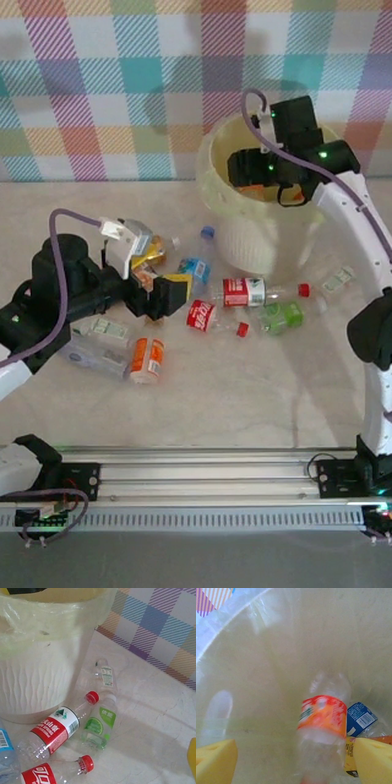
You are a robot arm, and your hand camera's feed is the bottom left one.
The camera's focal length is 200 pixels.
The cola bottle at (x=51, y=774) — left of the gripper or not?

Yes.

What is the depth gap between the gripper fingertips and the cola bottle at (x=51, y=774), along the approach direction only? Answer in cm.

14.9 centimeters forward.

